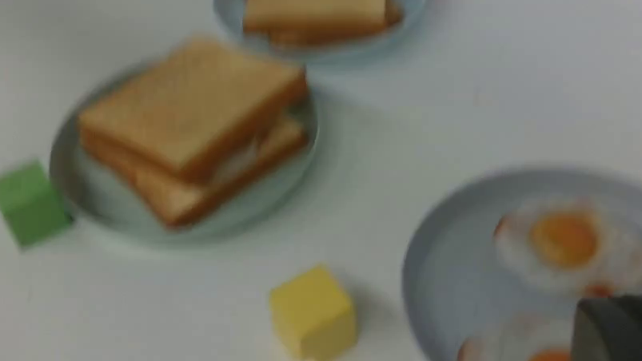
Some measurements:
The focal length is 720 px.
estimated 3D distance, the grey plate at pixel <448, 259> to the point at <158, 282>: 17.6 cm.
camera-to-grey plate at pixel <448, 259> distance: 43.0 cm.
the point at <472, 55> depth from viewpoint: 58.0 cm.
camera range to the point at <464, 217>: 44.8 cm.
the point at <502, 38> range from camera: 59.4 cm.
